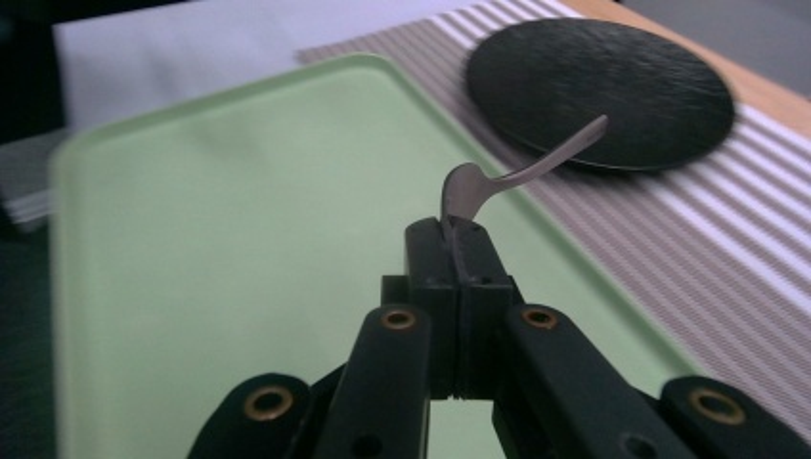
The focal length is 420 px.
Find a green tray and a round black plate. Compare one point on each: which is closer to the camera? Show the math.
Green tray: pixel (238, 238), depth ≈ 26.0 cm
Round black plate: pixel (614, 87), depth ≈ 34.3 cm
Compare the depths: 26.0 < 34.3
Closer to the camera: green tray
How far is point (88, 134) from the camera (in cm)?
30.7
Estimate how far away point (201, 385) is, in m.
0.204
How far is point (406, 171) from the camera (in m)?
0.295
